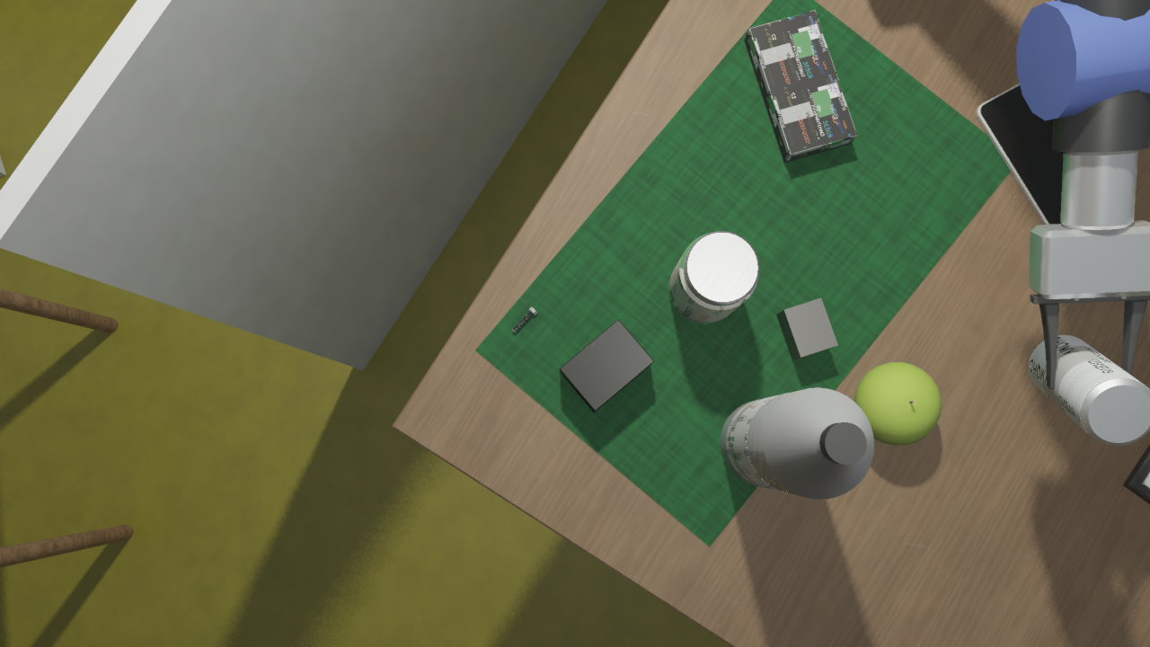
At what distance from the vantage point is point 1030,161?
3.417 ft

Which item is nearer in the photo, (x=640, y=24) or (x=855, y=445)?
(x=855, y=445)

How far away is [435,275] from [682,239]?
2.914 feet

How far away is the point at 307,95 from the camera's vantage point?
3.159ft

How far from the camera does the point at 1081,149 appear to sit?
2.384 feet

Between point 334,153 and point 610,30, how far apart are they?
0.941 m

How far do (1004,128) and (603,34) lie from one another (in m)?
1.006

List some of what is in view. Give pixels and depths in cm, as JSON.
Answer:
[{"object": "bottle", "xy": [800, 443], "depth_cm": 74.4}, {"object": "can", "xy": [1094, 392], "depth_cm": 72.7}]

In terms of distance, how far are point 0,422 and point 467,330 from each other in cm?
123.8

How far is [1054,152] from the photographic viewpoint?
3.421ft

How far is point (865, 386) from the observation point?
968 millimetres

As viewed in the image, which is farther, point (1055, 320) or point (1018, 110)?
point (1018, 110)

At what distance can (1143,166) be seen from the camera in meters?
1.049

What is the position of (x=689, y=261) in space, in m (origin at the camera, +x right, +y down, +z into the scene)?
(0.105, -0.057, 0.901)

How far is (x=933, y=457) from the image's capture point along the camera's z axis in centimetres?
101.3

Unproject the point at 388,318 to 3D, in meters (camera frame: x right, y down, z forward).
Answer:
(-0.335, -0.009, 1.772)

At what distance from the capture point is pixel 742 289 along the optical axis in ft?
2.947

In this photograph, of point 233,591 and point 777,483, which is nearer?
point 777,483
